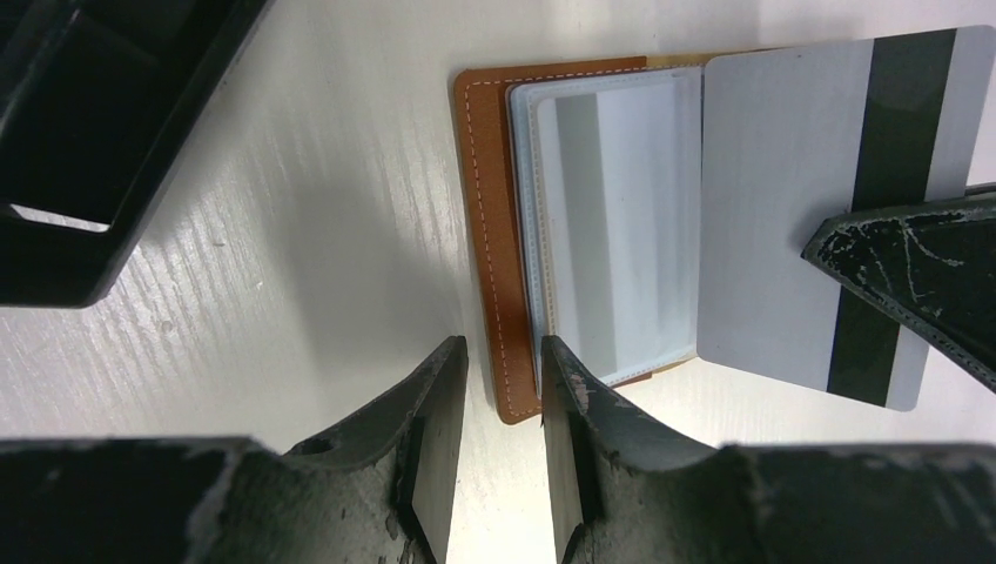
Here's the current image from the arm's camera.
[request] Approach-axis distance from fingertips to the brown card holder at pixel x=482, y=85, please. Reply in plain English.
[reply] The axial distance from the jaws to the brown card holder at pixel x=482, y=85 is 0.041 meters.
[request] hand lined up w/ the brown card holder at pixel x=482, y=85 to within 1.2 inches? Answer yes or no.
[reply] No.
